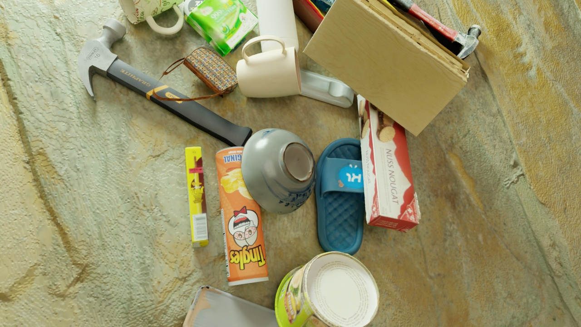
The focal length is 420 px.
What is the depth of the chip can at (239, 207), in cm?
66.1
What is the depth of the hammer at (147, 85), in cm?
71.0
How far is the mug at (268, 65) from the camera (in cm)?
71.9
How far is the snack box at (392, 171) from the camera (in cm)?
72.2
